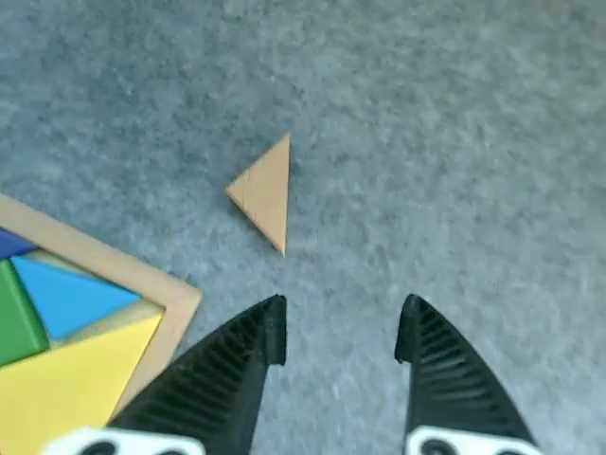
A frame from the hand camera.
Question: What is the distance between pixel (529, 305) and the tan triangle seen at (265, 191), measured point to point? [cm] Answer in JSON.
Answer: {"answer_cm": 12.2}

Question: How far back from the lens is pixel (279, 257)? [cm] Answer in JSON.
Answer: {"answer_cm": 17.5}

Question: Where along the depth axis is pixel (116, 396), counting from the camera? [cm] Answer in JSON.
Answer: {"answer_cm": 15.9}

